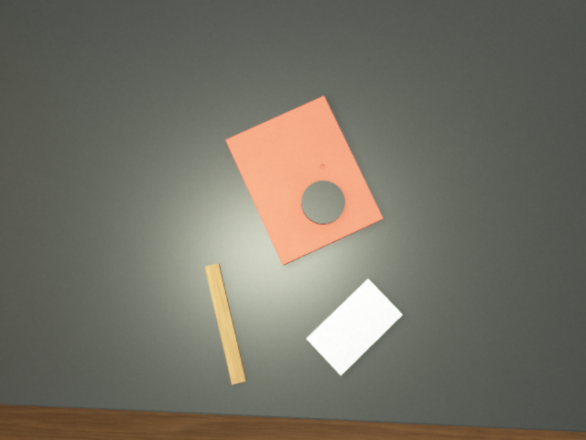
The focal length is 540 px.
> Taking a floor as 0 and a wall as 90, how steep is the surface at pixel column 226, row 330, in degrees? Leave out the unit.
0
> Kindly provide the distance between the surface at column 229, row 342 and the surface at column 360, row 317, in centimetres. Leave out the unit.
15.5
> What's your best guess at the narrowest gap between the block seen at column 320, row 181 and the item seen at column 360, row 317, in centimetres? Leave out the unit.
5.5
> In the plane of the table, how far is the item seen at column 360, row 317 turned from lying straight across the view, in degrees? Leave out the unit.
44
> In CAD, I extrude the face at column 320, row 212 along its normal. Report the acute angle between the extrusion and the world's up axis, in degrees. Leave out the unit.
0
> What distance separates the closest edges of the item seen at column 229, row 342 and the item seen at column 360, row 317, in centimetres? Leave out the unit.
7.9
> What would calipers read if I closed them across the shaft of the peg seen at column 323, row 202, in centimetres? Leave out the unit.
5.1
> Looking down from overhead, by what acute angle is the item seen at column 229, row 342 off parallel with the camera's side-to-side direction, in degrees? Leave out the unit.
76
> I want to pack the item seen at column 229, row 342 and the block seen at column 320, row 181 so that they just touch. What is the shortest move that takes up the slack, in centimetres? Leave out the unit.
6.8
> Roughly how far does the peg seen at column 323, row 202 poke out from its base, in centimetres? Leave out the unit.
0.8
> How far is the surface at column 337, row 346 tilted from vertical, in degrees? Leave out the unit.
90
